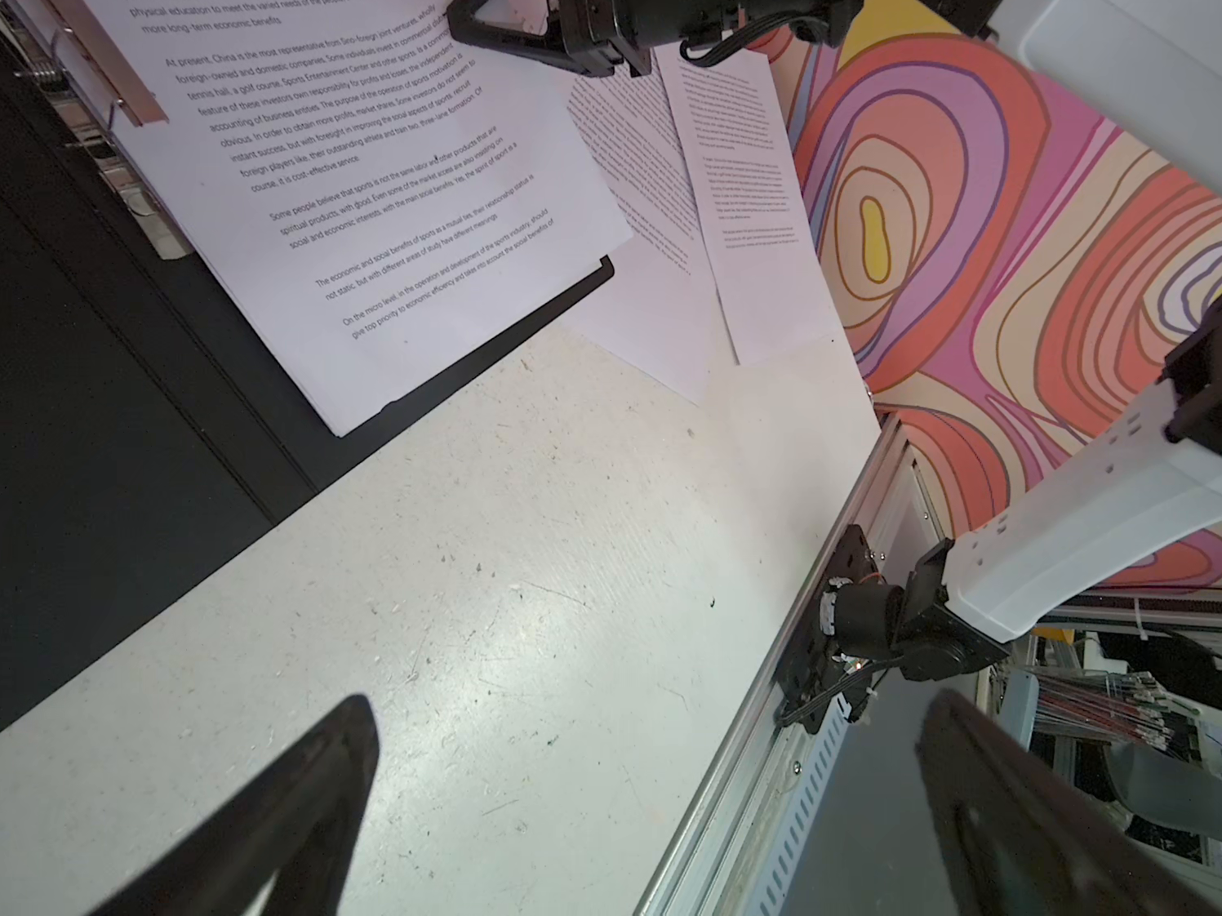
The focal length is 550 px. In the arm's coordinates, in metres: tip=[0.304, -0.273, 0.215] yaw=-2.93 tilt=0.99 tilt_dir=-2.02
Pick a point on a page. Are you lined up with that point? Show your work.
Page: at (370, 169)
Going straight down, the gripper lands at: (313, 637)
Gap right in the image ≈ -0.003 m
Gap up in the image ≈ 0.214 m
Image right, in the arm's axes = (cos(yaw), sin(yaw)) = (cos(-2.93), sin(-2.93)) = (-0.978, -0.210)
Image up, in the arm's axes = (-sin(yaw), cos(yaw)) = (0.210, -0.978)
Move = gap right · image right + gap up · image up = -0.003 · (-0.978, -0.210) + 0.214 · (0.210, -0.978) = (0.048, -0.209) m
Goal = tip + move = (0.304, -0.273) + (0.048, -0.209) = (0.352, -0.482) m
Length of the move = √(0.048² + (-0.209)²) = 0.214 m
Lined up (within 0.02 m)? 0.214 ≥ 0.02, so no
